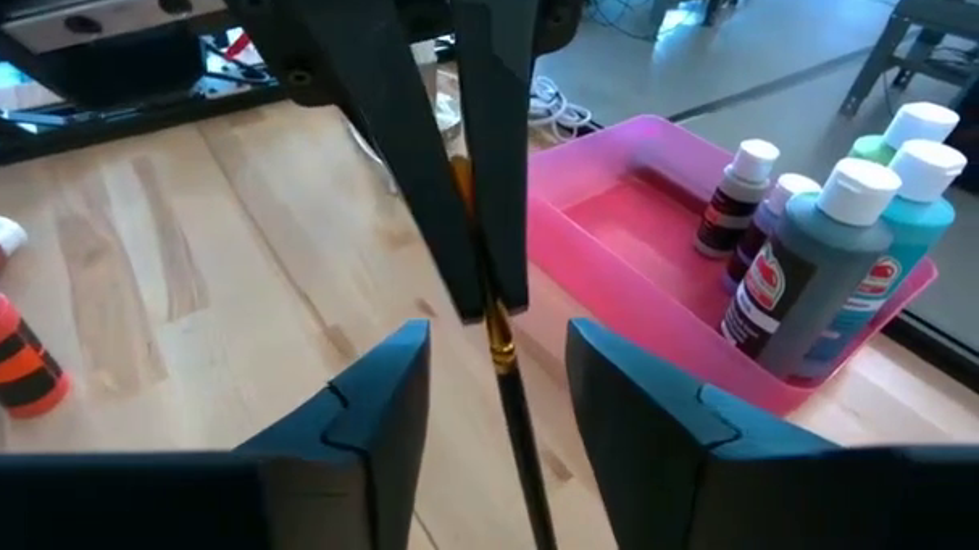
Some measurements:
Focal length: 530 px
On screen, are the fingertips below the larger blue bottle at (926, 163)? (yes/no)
Yes.
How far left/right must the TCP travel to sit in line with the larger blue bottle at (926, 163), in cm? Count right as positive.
+22.2
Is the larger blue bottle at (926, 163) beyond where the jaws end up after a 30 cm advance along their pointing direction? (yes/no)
No.
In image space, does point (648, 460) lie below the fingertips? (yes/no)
Yes.
